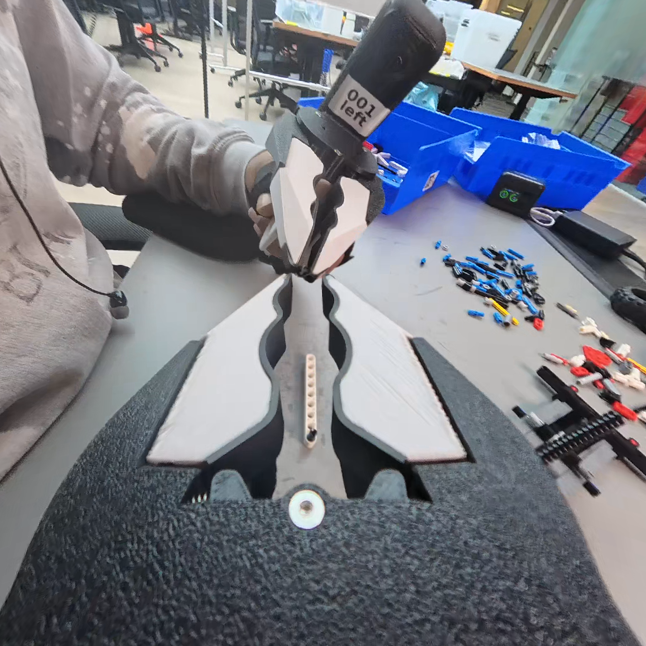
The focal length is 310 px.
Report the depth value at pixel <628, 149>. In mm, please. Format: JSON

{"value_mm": 3926}

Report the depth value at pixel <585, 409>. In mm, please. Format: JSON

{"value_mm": 263}

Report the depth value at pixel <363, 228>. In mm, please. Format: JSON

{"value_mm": 194}

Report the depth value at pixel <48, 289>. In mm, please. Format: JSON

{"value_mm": 190}

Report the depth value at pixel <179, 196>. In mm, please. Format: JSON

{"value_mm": 344}

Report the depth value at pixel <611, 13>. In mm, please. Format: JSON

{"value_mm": 3908}

